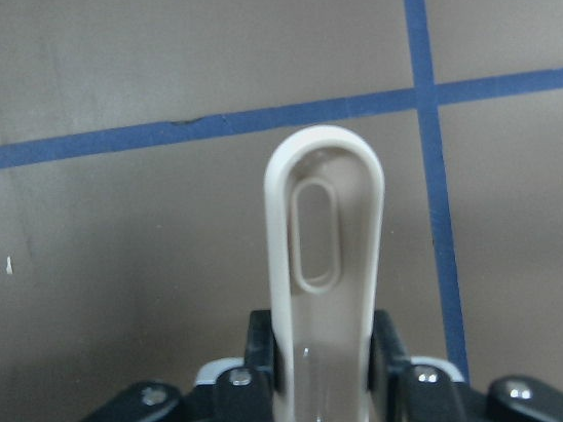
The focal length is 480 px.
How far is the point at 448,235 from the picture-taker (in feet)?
0.75

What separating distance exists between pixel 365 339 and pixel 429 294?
3.77 inches

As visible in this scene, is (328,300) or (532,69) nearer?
(328,300)

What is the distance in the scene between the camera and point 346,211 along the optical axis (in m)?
0.14

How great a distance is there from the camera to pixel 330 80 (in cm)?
21.9

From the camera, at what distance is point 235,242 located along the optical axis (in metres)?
0.22

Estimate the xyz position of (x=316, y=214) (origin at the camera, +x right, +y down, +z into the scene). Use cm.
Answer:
(1.6, 0.1, 22.1)

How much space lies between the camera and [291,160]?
0.13m

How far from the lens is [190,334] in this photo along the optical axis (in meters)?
0.22

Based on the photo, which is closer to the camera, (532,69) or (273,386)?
(273,386)

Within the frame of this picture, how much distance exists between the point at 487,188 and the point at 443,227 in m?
0.03

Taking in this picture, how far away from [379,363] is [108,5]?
0.606 ft

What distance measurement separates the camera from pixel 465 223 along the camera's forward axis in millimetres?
228

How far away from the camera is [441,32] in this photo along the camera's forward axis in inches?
8.68

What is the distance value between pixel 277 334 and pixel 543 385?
6.9 centimetres

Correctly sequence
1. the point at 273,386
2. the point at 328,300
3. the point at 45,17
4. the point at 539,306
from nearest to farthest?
the point at 273,386, the point at 328,300, the point at 45,17, the point at 539,306

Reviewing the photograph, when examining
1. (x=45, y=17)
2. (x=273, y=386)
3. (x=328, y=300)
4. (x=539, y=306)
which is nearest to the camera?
(x=273, y=386)

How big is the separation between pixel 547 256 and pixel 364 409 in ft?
0.45

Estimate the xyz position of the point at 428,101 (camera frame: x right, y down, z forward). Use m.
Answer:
(0.068, -0.051, 0.222)

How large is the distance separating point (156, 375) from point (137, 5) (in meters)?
0.17

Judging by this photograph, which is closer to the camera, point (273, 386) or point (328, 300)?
point (273, 386)

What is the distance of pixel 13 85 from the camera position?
0.21 metres

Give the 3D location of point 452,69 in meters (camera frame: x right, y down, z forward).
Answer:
(0.079, -0.066, 0.222)
